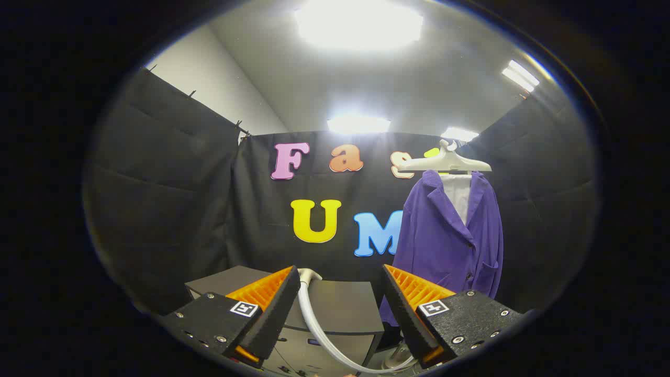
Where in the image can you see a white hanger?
[444, 163]

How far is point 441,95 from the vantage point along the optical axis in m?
1.611

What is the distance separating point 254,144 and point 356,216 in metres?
0.898

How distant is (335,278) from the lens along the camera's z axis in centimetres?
91.8

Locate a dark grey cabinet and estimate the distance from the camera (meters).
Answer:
(345, 308), 0.329 meters

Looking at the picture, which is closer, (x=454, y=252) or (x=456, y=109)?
(x=454, y=252)

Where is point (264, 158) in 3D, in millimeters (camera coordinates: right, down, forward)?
(-505, -281, 1057)

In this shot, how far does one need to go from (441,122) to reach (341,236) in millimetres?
2802

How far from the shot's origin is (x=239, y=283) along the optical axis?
0.410m

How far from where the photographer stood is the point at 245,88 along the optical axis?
121.7 cm

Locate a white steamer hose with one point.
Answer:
[315, 326]

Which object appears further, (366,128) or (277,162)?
(366,128)

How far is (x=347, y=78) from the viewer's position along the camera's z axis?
152.1 cm

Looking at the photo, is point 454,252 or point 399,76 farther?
point 399,76

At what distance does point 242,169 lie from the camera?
98.7cm

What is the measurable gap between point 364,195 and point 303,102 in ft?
5.821

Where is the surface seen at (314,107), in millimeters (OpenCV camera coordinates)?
(-352, -1404, 2090)

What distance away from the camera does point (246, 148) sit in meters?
1.041

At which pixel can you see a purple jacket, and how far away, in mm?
[449,237], 416 mm

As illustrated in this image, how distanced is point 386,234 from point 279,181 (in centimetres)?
76.5

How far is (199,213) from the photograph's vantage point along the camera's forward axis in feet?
2.283
